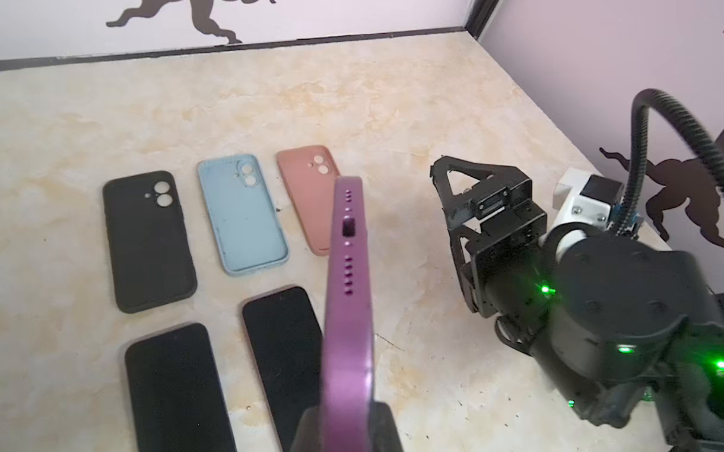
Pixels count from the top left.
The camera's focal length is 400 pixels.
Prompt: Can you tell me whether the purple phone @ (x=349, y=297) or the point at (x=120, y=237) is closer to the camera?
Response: purple phone @ (x=349, y=297)

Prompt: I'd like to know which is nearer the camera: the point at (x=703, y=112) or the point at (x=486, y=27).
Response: point at (x=703, y=112)

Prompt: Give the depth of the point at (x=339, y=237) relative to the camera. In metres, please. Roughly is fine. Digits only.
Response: 0.10

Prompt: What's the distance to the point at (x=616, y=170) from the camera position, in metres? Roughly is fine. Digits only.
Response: 0.77

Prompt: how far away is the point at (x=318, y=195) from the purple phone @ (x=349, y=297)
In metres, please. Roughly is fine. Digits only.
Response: 0.44

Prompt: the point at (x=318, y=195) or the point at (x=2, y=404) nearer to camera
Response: point at (x=2, y=404)

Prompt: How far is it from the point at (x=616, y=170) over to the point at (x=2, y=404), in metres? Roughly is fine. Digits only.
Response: 0.92

